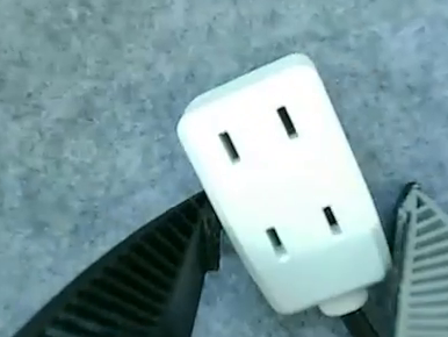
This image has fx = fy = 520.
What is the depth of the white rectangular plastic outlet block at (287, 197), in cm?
10.3
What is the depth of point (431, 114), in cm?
11.3
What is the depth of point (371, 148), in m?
0.12
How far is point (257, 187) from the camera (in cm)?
10.2
